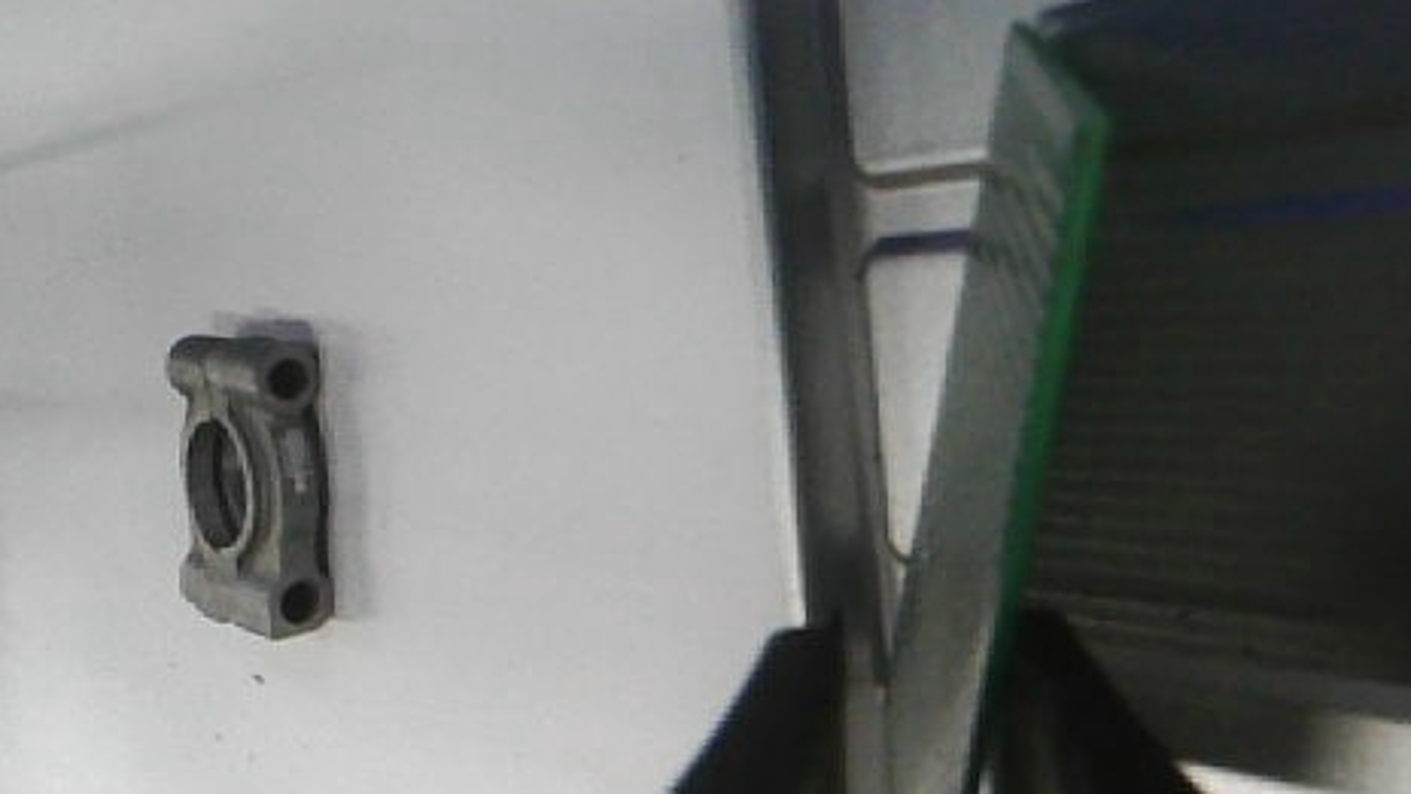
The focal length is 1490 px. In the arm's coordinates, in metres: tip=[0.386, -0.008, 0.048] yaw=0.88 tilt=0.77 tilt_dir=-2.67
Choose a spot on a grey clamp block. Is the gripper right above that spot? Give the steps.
Grey clamp block: at (250, 436)
Spot straight below the gripper: (980, 712)
Error right in the image: about -0.189 m
Error up in the image: about 0.003 m
Image right, in the arm's axes = (cos(yaw), sin(yaw)) = (cos(0.88), sin(0.88)) = (0.637, 0.771)
Image up, in the arm's axes = (-sin(yaw), cos(yaw)) = (-0.771, 0.637)
Move = error right * image right + error up * image up = -0.189 * (0.637, 0.771) + 0.003 * (-0.771, 0.637) = (-0.123, -0.144) m
Goal = tip + move = (0.386, -0.008) + (-0.123, -0.144) = (0.263, -0.152) m
Distance to move = sqrt((-0.123)^2 + (-0.144)^2) = 0.189 m
Lined up (within 0.02 m)? 0.189 >= 0.02, so no
